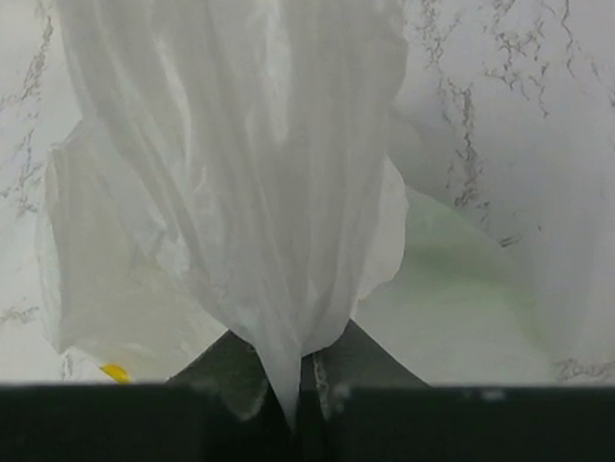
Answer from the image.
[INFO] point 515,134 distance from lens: 15 inches
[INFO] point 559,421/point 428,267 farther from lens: point 428,267
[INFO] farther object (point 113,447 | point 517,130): point 517,130
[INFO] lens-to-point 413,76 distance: 17 inches
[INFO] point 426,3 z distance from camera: 17 inches
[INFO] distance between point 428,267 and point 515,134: 4 inches
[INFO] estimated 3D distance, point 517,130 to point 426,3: 5 inches
